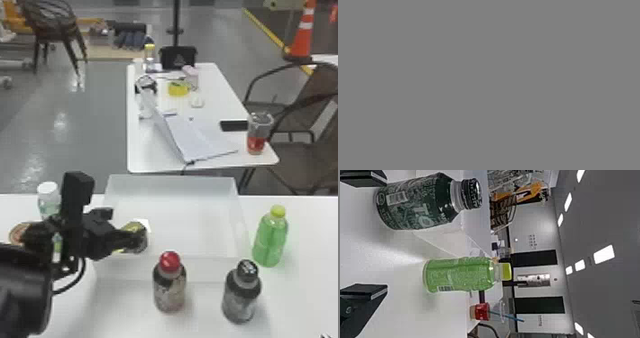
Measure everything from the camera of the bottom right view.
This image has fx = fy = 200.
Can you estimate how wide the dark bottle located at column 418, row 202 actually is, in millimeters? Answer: 62 mm
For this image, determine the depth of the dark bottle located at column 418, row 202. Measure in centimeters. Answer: 23.0 cm
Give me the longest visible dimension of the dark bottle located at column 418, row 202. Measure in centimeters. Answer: 13.7 cm
